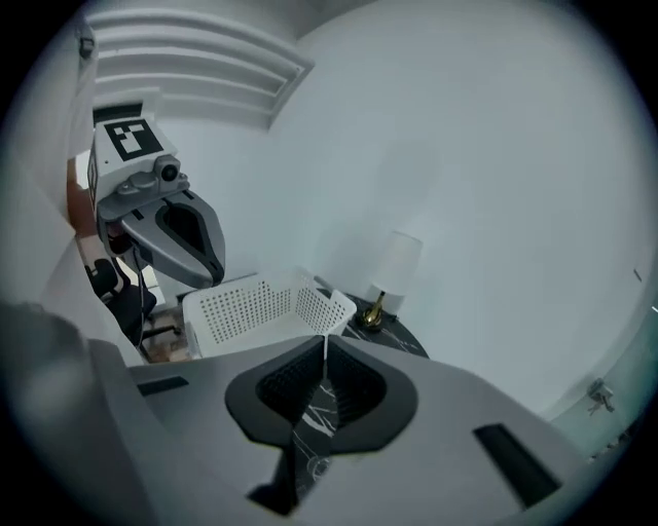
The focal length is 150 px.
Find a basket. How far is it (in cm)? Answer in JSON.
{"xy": [270, 307], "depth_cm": 49.6}
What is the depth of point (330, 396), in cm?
34.7
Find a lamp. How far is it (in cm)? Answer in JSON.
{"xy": [398, 262], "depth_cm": 46.1}
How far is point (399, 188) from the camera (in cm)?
56.8
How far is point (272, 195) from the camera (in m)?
1.163
